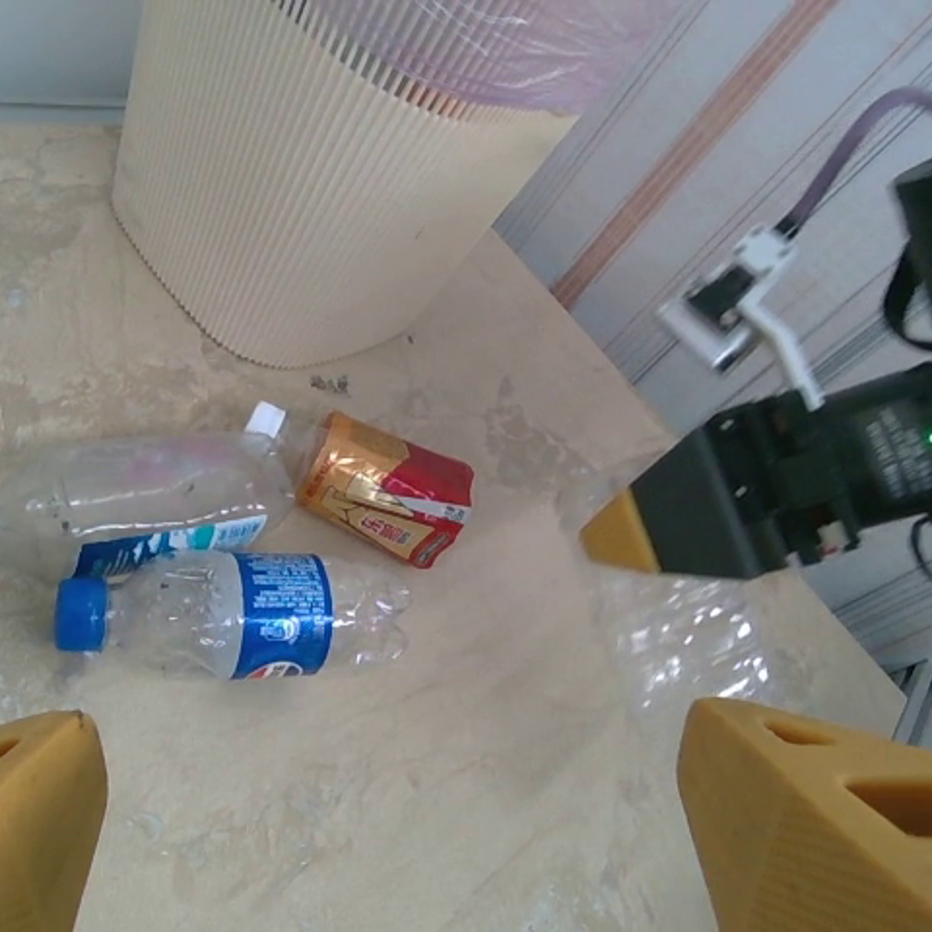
Which side of the gripper, left or right, faces toward the dark blue label at (x=284, y=616) in the camera image?
Left.
To drag the dark blue label at (x=284, y=616) away from the centre of the photo, which way should it be pulled, right or left?
Left.
